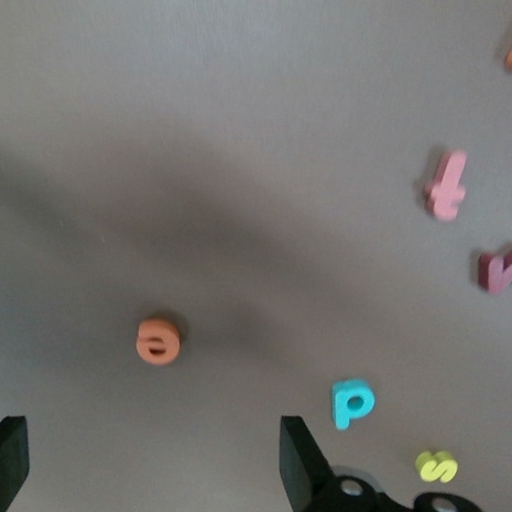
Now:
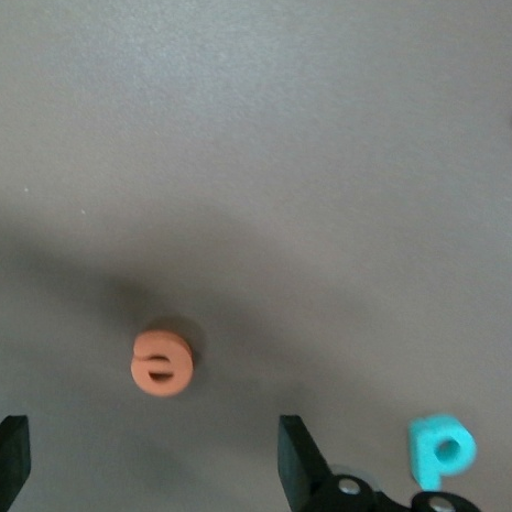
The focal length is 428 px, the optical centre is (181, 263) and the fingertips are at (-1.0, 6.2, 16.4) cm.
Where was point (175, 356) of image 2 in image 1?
[167, 338]
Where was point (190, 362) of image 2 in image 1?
[178, 343]
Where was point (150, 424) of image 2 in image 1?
[149, 382]
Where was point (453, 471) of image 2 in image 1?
[357, 416]
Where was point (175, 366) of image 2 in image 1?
[167, 345]
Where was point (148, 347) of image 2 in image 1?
[148, 331]
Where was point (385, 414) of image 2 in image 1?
[316, 378]
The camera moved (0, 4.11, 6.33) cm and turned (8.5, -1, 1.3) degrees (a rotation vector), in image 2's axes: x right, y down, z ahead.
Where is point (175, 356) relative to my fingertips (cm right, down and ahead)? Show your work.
Same point in image 1: (167, 338)
Lens distortion: small
Without the rotation = (167, 338) rotated by (-8.5, 1, -1.3) degrees = (177, 406)
Disparity in y = 406 − 356 = 50 px
Pixels from centre = 406 − 263 = 143 px
Depth = (focal length × move down − pixels from centre × move ahead) / disparity = (428 × 4.11 − 143 × 6.33) / 50 = (1759.08 − 905.19) / 50 = 853.89 / 50 = 17.1 cm
Right of the camera = (x − centre x) × depth / focal length = (175 − 181) × 17.1 / 428 = -0.2 cm
Down from the camera = (y − centre y) × depth / focal length = (356 − 263) × 17.1 / 428 = 3.7 cm
From the fingertips = (right, down, depth) − fingertips = (-0.2, 3.7, 17.1) − (-1.0, 6.2, 16.4) = (0.8, -2.5, 0.7) cm
Between the fingers? no
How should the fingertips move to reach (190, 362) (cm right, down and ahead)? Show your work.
Same point in image 1: (178, 343)
Lens distortion: small
Without the rotation = (178, 343) rotated by (-8.5, 1, -1.3) degrees = (188, 411)
Disparity in y = 411 − 362 = 49 px
Pixels from centre = 411 − 263 = 148 px
Depth = (focal length × move down − pixels from centre × move ahead) / disparity = (428 × 4.11 − 148 × 6.33) / 49 = (1759.08 − 936.84) / 49 = 822.24 / 49 = 16.8 cm
Right of the camera = (x − centre x) × depth / focal length = (190 − 181) × 16.8 / 428 = 0.4 cm
Down from the camera = (y − centre y) × depth / focal length = (362 − 263) × 16.8 / 428 = 3.9 cm
From the fingertips = (right, down, depth) − fingertips = (0.4, 3.9, 16.8) − (-1.0, 6.2, 16.4) = (1.4, -2.3, 0.4) cm
Between the fingers? no
